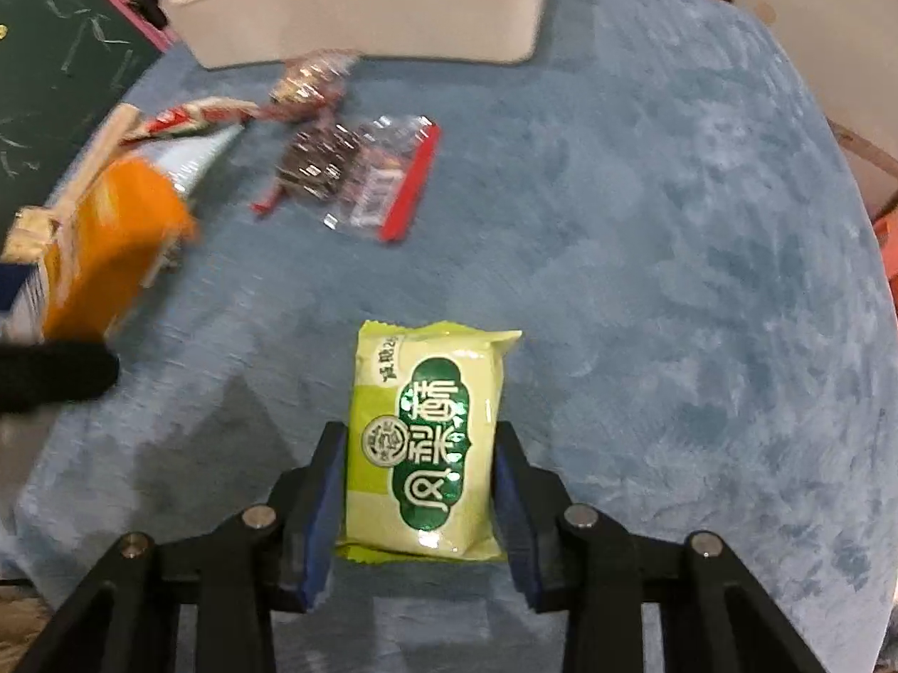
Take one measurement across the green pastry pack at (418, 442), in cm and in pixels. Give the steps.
Actual span ≈ 3.9 cm
Opposite edges: (346, 438), (494, 448)
Span in pixels = √((494 − 346)² + (448 − 438)²) = 148 px
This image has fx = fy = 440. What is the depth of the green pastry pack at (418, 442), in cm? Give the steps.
Depth = focal length × actual span ÷ span in pixels = 440 × 3.9 ÷ 148 = 11.6 cm
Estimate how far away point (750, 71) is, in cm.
23.6
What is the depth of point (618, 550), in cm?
6.7
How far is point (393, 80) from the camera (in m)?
0.261
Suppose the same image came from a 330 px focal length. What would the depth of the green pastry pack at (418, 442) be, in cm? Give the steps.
Depth = focal length × actual span ÷ span in pixels = 330 × 3.9 ÷ 148 = 8.7 cm
